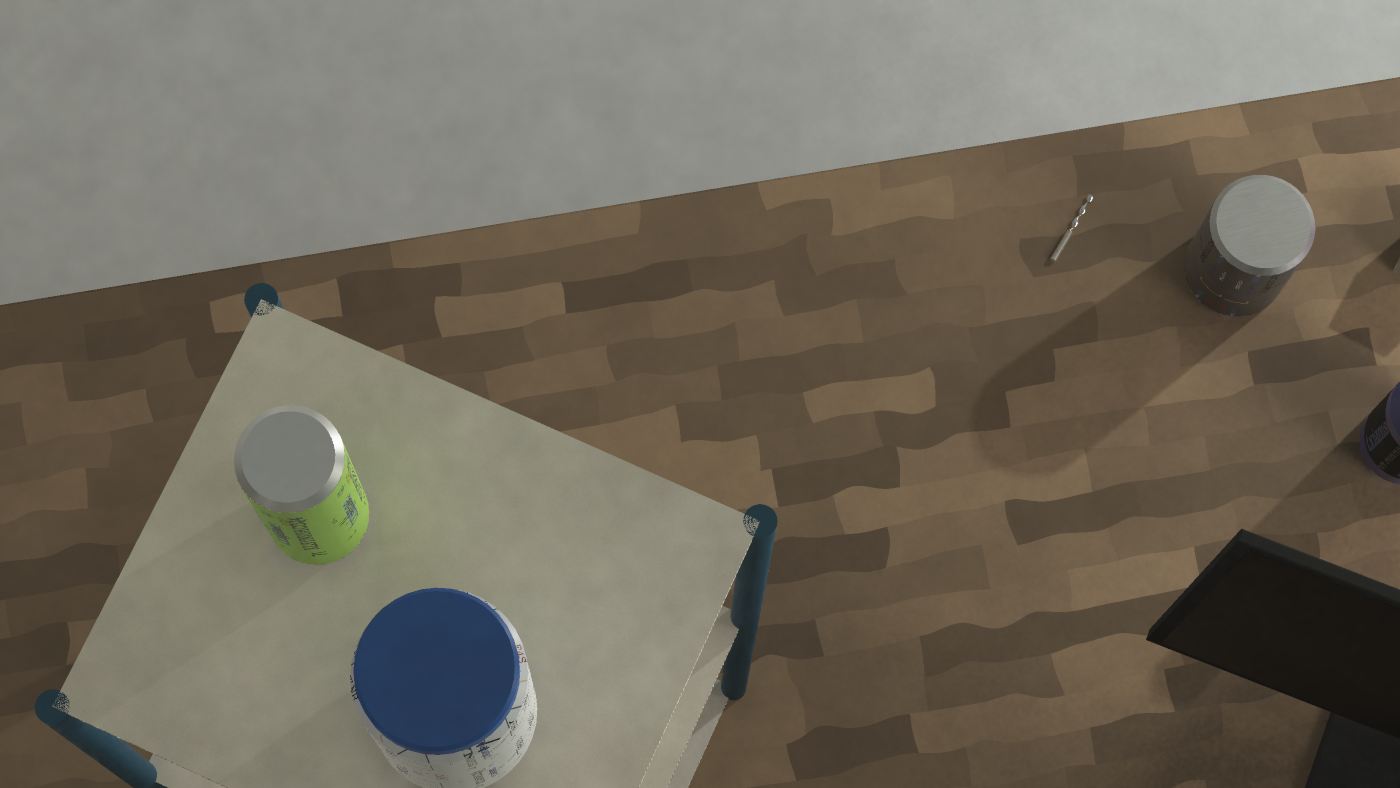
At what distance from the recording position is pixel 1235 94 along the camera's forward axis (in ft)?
9.933

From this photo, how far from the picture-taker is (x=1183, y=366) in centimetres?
214.1

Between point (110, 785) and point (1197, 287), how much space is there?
851 mm

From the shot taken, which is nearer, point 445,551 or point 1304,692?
point 445,551

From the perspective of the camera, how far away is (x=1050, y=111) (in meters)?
3.020

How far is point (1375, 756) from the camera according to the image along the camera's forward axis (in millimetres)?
2061

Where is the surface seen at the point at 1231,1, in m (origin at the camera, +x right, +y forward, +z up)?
(0.551, 3.054, 0.407)

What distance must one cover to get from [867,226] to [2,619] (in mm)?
683

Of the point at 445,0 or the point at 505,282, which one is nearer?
the point at 505,282

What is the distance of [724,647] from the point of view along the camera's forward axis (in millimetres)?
1801

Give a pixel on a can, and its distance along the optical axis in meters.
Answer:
[302,484], 1.406 meters

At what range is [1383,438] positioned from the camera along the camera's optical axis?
2.067m

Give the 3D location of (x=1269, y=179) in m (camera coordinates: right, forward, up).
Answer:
(0.399, 2.062, 0.150)

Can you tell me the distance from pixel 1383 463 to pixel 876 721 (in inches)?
15.96

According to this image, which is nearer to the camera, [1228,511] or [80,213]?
[1228,511]

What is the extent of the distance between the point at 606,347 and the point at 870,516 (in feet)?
0.746

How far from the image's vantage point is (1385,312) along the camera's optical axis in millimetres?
2154

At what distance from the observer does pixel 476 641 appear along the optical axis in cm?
138.3
